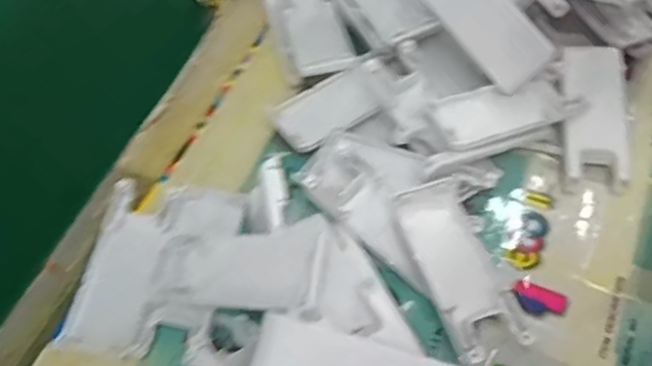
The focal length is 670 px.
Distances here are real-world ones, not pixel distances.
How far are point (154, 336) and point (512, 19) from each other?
0.285 m

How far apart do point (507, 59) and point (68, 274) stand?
29.7 centimetres

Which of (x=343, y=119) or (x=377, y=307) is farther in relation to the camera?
(x=343, y=119)

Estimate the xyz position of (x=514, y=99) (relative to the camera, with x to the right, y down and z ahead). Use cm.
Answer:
(12.0, -5.3, 43.0)

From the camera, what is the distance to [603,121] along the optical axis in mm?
423

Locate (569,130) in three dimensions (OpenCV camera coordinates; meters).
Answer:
(0.153, -0.033, 0.423)

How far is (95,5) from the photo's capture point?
590mm

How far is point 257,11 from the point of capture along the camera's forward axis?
508 mm

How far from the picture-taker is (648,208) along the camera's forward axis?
1.344 ft

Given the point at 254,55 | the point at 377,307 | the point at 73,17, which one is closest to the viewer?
the point at 377,307

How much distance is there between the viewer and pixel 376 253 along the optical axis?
0.380 m

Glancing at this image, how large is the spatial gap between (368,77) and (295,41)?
0.250 feet

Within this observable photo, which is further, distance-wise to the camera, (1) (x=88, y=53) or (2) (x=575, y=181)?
(1) (x=88, y=53)

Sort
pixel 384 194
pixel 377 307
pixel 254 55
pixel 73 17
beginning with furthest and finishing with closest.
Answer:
pixel 73 17 > pixel 254 55 > pixel 384 194 > pixel 377 307

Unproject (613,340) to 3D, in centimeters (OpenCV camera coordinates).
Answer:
(15.8, 8.7, 36.2)

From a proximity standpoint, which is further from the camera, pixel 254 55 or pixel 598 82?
pixel 254 55

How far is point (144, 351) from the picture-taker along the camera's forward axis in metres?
0.351

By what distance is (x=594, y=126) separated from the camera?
0.422 m

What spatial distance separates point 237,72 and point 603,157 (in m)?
0.252

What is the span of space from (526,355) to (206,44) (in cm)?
30.4

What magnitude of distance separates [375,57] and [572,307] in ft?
0.659

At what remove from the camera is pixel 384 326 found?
1.078 feet

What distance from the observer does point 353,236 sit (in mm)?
382
